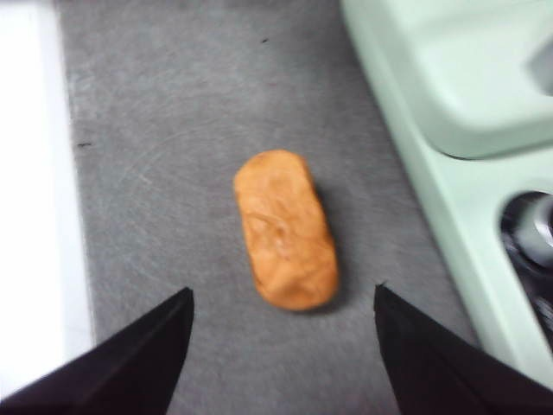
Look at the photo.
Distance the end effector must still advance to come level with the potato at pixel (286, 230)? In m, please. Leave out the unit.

0.085

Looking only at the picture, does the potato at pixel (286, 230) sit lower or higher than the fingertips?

higher

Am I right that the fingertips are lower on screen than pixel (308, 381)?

no

